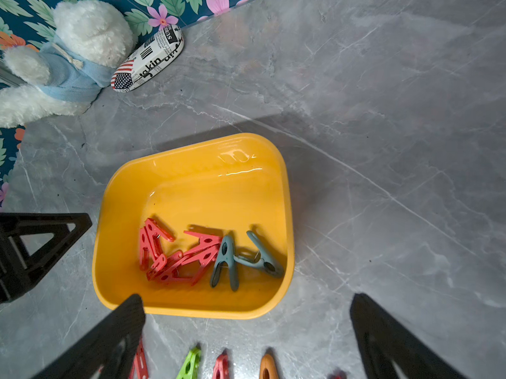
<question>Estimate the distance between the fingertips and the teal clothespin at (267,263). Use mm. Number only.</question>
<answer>150</answer>
